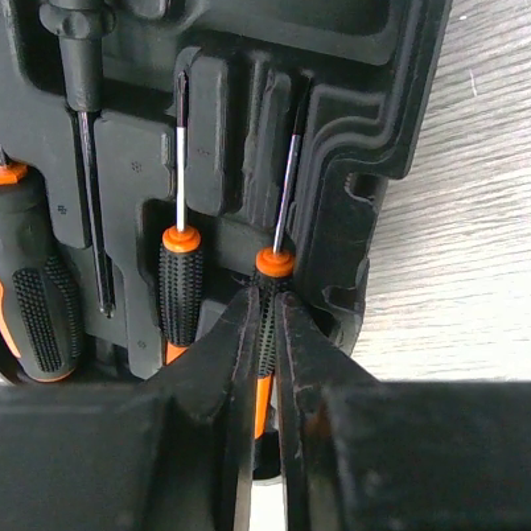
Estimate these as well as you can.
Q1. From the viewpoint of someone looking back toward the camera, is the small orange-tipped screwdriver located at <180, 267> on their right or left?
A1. right

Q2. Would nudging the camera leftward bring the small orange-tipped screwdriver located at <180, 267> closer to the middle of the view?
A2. yes

